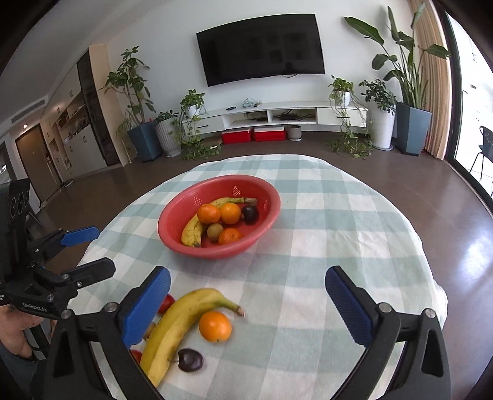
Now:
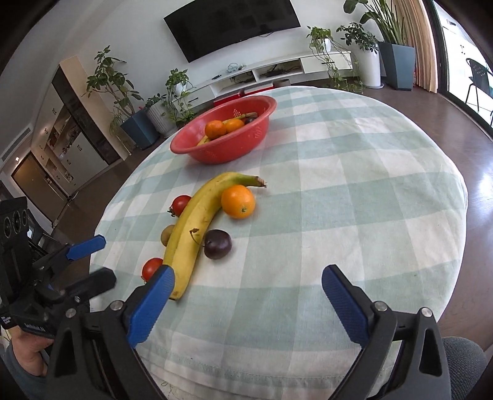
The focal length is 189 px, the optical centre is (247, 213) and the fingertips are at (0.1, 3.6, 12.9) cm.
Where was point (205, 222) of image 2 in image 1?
[182, 335]
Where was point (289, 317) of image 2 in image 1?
out of view
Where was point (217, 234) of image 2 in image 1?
[191, 354]
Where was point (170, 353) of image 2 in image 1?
out of view
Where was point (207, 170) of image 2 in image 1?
[192, 259]
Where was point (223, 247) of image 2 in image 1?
[196, 366]
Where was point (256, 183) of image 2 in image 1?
[236, 311]
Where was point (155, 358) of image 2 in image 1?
out of view
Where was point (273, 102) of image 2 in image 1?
[276, 200]
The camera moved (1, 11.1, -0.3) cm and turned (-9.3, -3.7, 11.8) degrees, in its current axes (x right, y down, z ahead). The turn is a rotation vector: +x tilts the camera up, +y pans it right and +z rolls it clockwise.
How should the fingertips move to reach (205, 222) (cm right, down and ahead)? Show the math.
Match in image 1: (182, 335)
Lens distortion: too large to triangulate
Depth by eye ≈ 20.3 cm
Right of the camera = (x - centre x) * depth / focal length = (205 - 247) * 20.3 / 189 = -4.5 cm
Down from the camera = (y - centre y) * depth / focal length = (222 - 213) * 20.3 / 189 = 1.0 cm
From the fingertips = (right, down, depth) - fingertips = (-4.5, 1.0, 20.3) - (0.1, 3.6, 12.9) = (-4.6, -2.6, 7.4) cm
Would closing now pinch that exact spot? no
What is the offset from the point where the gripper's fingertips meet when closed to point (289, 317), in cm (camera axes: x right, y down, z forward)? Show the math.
Match in image 1: out of view, so can't triangulate
Depth by eye ≈ 12.5 cm
Right of the camera ≈ 3.2 cm
Down from the camera ≈ 7.9 cm
From the fingertips = (right, down, depth) - fingertips = (3.2, 7.9, 12.5) - (0.1, 3.6, 12.9) = (3.1, 4.3, -0.4) cm
Would closing now pinch that exact spot? no
